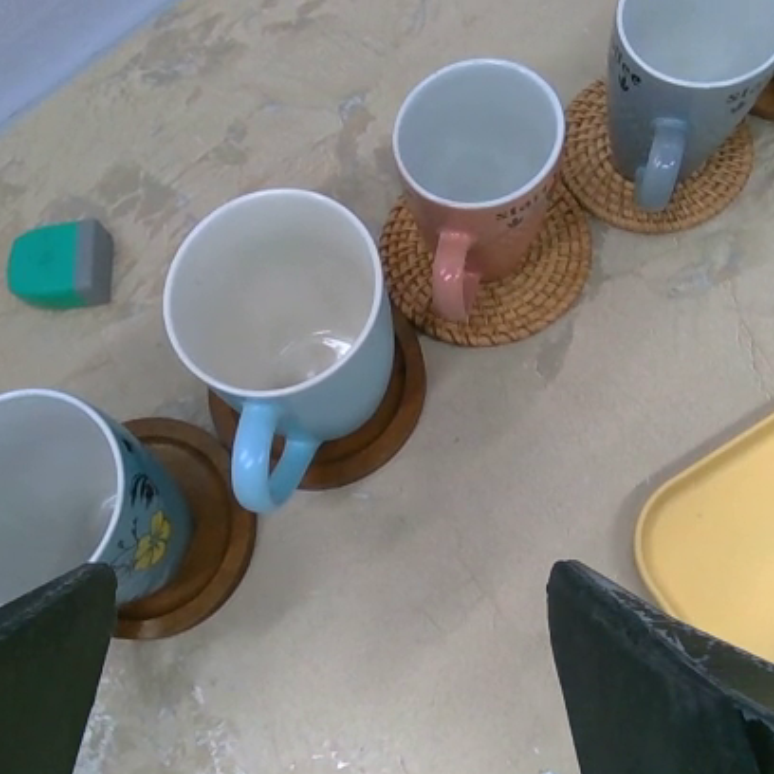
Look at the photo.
### What is the remaining forward travel for the fingers to reach the grey-blue cup located at (695, 59)? Roughly is fine. Write numbers in words.
twenty-six centimetres

### How far ahead of the fingertips, along the gripper's axis, is the pale pink cup located at (480, 128)? Roughly is fine. Write numbers in words.
twenty-four centimetres

### My fingers vs the pale pink cup located at (480, 128): how far apart, left to right? Roughly is fine. Write numbers in words.
six centimetres to the right

